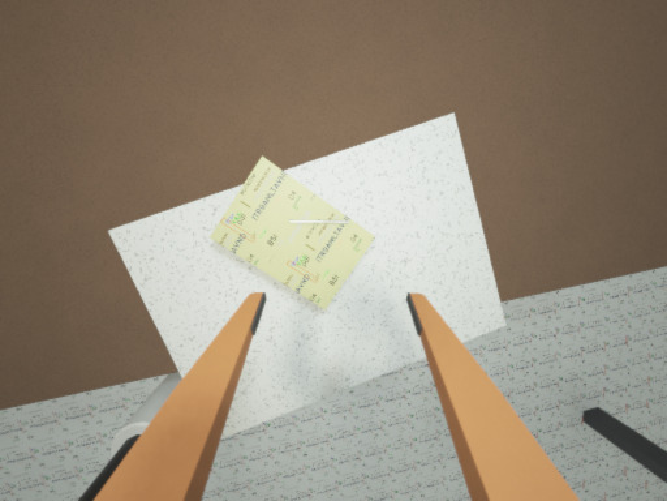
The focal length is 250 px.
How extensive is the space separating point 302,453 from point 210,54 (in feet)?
5.864

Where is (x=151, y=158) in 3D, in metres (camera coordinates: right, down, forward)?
(-0.250, -0.126, 0.338)

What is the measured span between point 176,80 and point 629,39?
0.688 meters

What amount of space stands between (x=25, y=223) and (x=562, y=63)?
0.813 meters

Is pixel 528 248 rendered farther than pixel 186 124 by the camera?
Yes

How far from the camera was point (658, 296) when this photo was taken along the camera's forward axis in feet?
5.024

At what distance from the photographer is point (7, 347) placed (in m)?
0.351

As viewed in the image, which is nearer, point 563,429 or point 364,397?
point 364,397

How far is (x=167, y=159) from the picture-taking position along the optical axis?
0.341m

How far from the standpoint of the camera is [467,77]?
0.369 metres

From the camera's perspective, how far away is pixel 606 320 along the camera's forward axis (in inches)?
59.57

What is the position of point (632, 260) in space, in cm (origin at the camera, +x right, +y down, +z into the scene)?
(53.8, 1.8, 44.3)

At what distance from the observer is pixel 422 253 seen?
39.8 cm

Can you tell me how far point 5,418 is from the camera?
1.210 metres

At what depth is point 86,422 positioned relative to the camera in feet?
4.116

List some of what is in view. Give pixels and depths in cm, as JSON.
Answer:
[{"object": "book", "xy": [292, 244], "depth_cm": 34.1}]

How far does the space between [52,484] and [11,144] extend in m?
1.958

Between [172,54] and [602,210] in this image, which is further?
[602,210]
